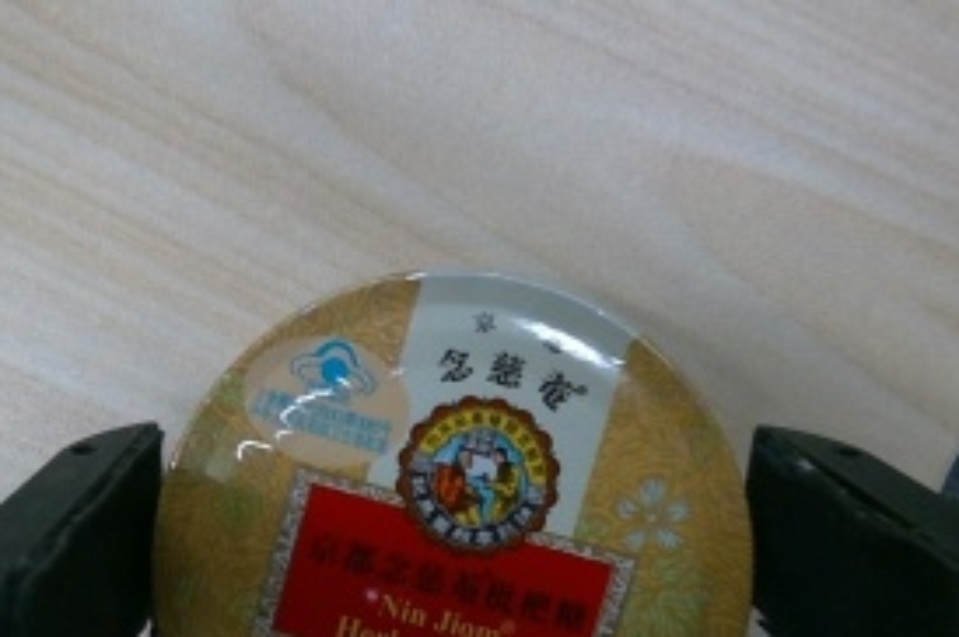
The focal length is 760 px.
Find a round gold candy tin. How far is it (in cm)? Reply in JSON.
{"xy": [453, 519], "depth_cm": 8.7}
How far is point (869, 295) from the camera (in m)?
0.110
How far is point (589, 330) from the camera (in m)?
0.073
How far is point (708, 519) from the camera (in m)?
0.083
